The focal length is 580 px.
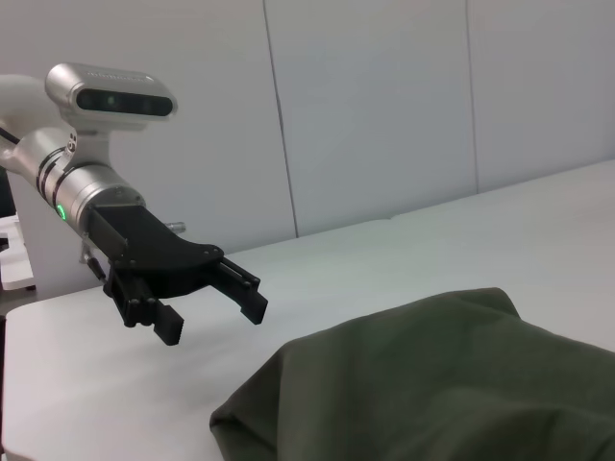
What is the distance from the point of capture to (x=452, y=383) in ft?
1.126

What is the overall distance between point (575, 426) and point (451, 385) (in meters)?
0.094

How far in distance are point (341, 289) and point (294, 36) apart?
460 millimetres

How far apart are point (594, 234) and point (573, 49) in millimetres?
578

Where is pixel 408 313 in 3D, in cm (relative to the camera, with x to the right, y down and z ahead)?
(6.9, 5.8, 41.9)

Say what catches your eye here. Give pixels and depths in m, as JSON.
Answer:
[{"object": "shirt", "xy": [442, 384], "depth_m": 0.343}]

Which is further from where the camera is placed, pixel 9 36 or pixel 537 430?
pixel 9 36

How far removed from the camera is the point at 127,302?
43.7 centimetres

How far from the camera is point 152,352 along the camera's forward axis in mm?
558

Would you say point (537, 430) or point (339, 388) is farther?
point (339, 388)

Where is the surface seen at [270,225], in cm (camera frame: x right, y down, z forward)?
(-7.0, -1.3, 94.7)

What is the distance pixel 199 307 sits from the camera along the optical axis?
2.202 feet

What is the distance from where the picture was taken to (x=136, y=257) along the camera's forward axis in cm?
46.5

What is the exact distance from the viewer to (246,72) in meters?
0.896

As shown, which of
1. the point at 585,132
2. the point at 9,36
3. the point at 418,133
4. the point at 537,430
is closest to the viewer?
the point at 537,430

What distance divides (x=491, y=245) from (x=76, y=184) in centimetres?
50.5

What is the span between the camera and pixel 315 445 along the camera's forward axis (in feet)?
0.986

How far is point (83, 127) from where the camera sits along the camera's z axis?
0.523 m
